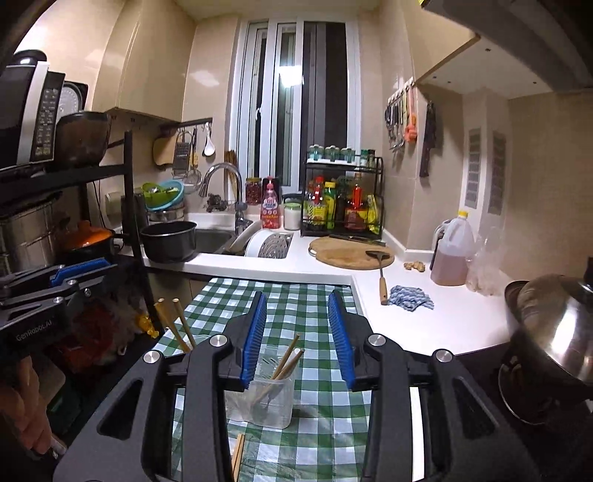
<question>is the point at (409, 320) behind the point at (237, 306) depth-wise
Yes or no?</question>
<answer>No.</answer>
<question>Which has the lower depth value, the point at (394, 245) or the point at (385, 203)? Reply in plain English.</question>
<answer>Of the point at (394, 245) and the point at (385, 203), the camera is closer to the point at (394, 245).</answer>
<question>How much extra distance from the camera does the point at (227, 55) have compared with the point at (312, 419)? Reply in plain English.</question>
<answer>The depth offset of the point at (227, 55) relative to the point at (312, 419) is 694 millimetres.</answer>
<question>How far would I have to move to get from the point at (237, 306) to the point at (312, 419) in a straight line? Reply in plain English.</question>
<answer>The 3D distance between the point at (237, 306) and the point at (312, 419) comes to 390 millimetres.</answer>
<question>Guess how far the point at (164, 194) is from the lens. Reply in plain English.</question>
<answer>The z-distance from the camera to the point at (164, 194) is 1038 millimetres.</answer>
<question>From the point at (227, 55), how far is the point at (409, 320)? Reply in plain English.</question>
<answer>As the crow flies, the point at (227, 55) to the point at (409, 320) is 1584 millimetres.</answer>
